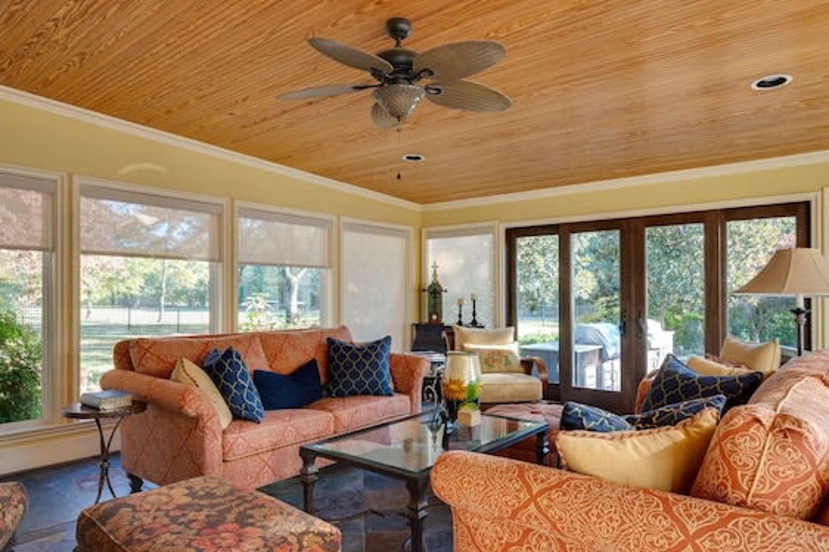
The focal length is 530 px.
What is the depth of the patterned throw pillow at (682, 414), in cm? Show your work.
Endpoints: (628, 423), (726, 403)
True span ≈ 31.2 cm
Apparent span = sqrt((726 - 628)^2 + (423 - 403)^2) = 100 px
Depth = focal length * true span / apparent span = 530 * 31.2 / 100 = 165.4 cm
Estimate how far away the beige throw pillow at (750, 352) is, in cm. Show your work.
Endpoints: (720, 352), (781, 358)
True span ≈ 35.1 cm
Apparent span = sqrt((781 - 720)^2 + (358 - 352)^2) = 61 px
Depth = focal length * true span / apparent span = 530 * 35.1 / 61 = 305.0 cm
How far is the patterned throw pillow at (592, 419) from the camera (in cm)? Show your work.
Endpoints: (559, 422), (633, 426)
True span ≈ 22.9 cm
Apparent span = sqrt((633 - 559)^2 + (426 - 422)^2) = 74 px
Depth = focal length * true span / apparent span = 530 * 22.9 / 74 = 164.0 cm
